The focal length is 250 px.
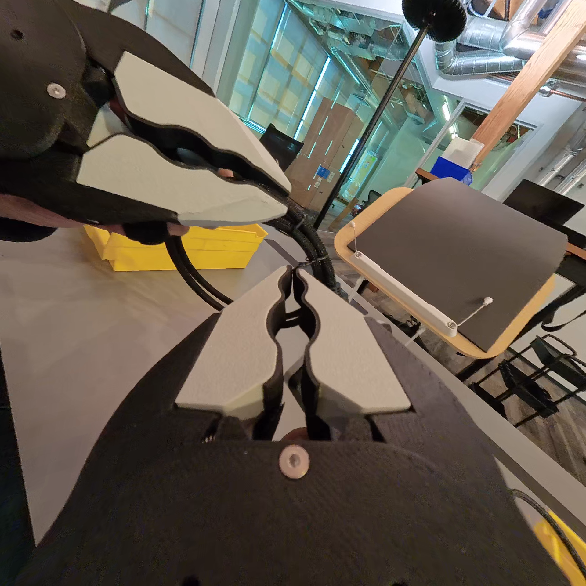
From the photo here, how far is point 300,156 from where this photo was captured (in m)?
3.991

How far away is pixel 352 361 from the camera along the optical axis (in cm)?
7.6

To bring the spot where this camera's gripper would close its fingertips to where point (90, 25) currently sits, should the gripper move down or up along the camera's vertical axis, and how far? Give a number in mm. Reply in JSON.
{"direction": "up", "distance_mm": 100}

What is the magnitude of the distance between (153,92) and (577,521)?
0.809 m

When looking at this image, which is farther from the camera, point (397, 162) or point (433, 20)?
point (397, 162)

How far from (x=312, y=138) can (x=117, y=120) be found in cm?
439.2

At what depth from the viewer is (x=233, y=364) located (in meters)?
0.075

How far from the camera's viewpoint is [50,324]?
0.281 metres

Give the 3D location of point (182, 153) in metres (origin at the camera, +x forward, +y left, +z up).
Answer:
(0.136, 0.061, 0.077)

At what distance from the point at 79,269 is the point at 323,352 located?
0.431m

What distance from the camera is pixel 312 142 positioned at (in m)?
3.835

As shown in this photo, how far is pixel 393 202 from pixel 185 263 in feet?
1.544

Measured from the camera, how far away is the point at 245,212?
0.126m

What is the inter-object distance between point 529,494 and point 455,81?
4.644 meters

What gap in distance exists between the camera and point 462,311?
40.4 cm

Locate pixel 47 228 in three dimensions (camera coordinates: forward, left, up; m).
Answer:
(0.191, 0.190, 0.050)

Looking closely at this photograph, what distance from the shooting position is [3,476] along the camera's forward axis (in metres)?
0.189

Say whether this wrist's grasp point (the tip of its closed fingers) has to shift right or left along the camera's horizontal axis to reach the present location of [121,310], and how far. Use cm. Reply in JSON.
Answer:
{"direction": "left", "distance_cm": 23.7}

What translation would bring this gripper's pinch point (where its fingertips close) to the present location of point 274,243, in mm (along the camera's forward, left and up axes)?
(659, 60, 149)

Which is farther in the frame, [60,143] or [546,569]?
[60,143]

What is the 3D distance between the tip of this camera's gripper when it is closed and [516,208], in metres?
1.950

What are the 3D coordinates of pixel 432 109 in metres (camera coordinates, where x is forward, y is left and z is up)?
(4.066, -2.304, 3.031)

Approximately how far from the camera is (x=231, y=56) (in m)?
4.148

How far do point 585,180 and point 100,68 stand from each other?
16.347ft

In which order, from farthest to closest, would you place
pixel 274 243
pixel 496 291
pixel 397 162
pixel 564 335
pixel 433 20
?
pixel 397 162
pixel 564 335
pixel 433 20
pixel 274 243
pixel 496 291

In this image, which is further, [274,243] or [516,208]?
[516,208]

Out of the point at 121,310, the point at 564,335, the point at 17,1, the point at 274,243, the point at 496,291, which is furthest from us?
the point at 564,335
